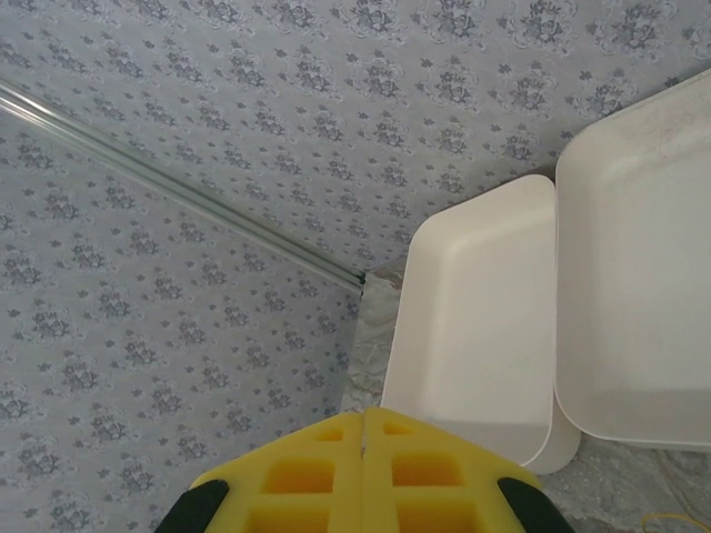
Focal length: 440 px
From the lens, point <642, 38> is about 0.425 m away.
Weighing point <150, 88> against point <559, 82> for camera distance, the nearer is point <559, 82>.
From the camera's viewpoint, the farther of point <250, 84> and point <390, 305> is point <390, 305>.
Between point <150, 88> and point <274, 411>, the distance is 0.573 m.
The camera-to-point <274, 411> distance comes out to 0.802 m.
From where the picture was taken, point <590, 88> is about 0.482 m away.
